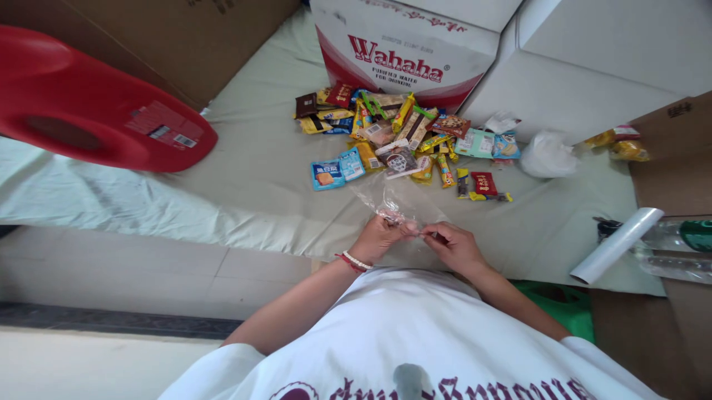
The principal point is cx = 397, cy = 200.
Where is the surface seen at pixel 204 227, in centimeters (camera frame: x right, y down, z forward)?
(-36.9, 6.9, 33.6)

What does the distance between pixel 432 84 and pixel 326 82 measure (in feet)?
0.937

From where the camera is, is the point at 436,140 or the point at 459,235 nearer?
the point at 459,235

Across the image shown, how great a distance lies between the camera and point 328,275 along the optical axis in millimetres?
264

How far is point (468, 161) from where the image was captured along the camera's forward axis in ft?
1.526

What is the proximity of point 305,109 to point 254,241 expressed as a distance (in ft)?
1.287

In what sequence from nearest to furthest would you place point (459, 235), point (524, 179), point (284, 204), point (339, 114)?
point (459, 235)
point (284, 204)
point (339, 114)
point (524, 179)

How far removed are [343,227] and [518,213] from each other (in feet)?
1.371

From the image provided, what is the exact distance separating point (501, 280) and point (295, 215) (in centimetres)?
40.3

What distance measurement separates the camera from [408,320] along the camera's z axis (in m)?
0.202

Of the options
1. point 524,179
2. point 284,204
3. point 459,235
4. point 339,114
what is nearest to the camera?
point 459,235

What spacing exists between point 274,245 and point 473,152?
1.691 feet

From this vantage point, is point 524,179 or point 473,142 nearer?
point 473,142

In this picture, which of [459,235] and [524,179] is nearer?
[459,235]

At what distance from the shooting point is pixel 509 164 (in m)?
0.484

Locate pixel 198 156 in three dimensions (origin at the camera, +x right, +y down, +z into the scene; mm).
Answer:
(-406, -119, 359)

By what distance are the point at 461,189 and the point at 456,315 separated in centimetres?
31.6

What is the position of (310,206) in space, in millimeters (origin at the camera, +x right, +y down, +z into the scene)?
(-182, 18, 371)

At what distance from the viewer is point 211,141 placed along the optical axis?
1.206 ft

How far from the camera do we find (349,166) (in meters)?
0.390

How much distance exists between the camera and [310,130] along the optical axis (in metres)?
0.398

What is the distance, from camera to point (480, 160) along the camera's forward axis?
0.472 m

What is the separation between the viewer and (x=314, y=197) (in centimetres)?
37.5
